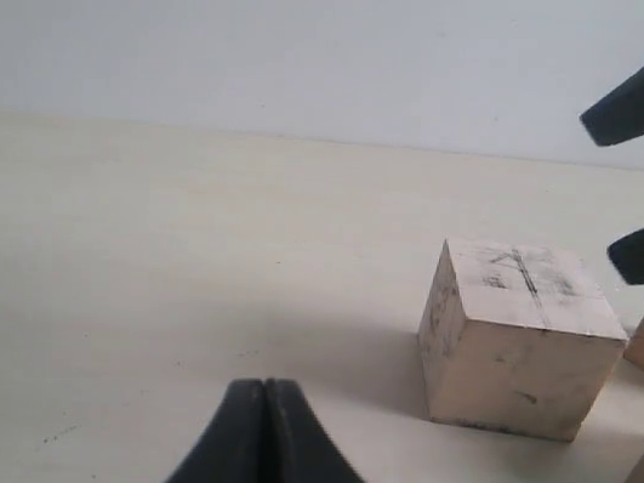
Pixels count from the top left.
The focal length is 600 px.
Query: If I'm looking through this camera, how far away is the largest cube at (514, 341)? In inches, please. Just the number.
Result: 11.8
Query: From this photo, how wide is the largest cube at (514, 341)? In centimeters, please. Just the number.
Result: 11.0
